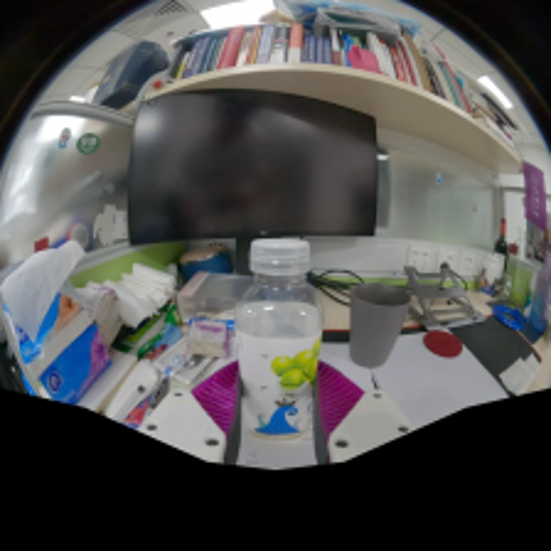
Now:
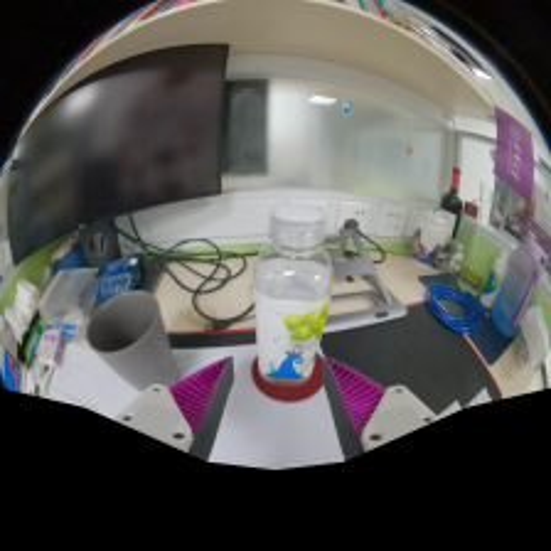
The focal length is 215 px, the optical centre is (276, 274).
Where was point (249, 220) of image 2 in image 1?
[383, 259]
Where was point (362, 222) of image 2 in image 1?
[451, 264]
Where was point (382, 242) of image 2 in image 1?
[463, 278]
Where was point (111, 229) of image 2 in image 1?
hidden
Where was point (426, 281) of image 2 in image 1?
[490, 304]
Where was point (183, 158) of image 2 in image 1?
[354, 203]
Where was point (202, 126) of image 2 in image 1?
[367, 182]
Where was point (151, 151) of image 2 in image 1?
[334, 191]
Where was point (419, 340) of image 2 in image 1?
[495, 331]
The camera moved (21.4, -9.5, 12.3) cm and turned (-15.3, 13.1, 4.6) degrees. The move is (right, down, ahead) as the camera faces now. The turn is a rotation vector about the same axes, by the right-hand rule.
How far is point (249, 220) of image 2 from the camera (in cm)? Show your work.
In image 1: (383, 259)
Lens distortion: too large to triangulate
Depth by eye ≈ 44.1 cm
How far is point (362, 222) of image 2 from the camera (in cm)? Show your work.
In image 1: (451, 264)
Lens distortion: too large to triangulate
Depth by eye ≈ 47.3 cm
